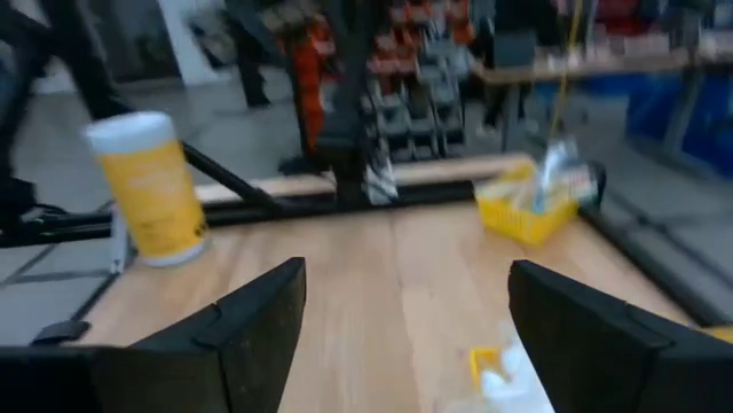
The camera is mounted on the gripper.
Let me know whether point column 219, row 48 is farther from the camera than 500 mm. no
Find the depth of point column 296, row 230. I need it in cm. approx. 63.7 cm
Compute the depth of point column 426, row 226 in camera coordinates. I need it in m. approx. 0.604 m
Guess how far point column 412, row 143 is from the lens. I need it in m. approx. 2.305 m
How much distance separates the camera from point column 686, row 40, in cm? approx. 211.1 cm
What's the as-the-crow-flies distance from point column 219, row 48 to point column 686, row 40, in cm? approx. 277.3 cm
